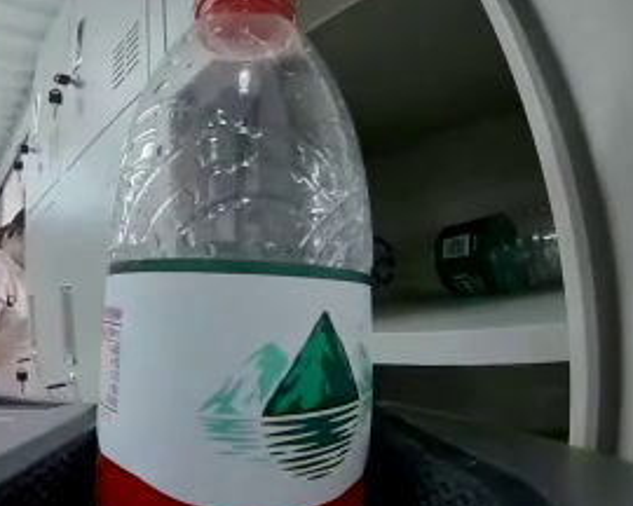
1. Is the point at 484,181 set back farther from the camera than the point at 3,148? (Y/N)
N
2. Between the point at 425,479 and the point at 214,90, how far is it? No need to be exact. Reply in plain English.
My estimate is 104 millimetres.
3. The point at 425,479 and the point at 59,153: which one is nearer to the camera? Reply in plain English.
That would be the point at 425,479.
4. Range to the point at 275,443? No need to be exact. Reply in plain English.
Roughly 67 millimetres from the viewpoint.
